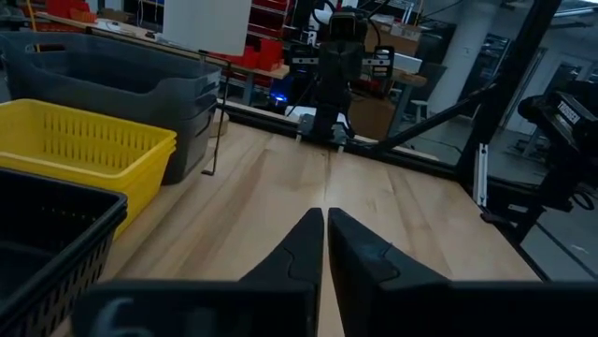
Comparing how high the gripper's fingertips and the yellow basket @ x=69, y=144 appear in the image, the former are lower.
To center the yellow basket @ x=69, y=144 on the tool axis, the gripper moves 26.2 cm left and 2.8 cm down.
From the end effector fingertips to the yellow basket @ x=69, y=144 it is 34.2 cm.
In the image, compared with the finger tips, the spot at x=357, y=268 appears lower.
